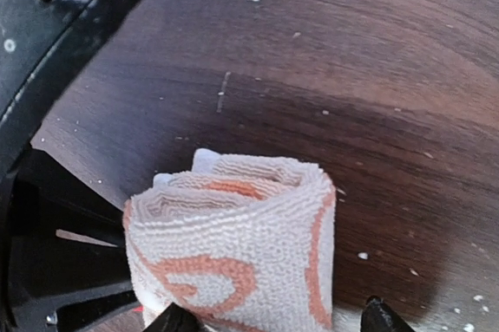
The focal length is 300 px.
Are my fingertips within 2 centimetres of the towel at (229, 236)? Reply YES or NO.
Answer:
NO
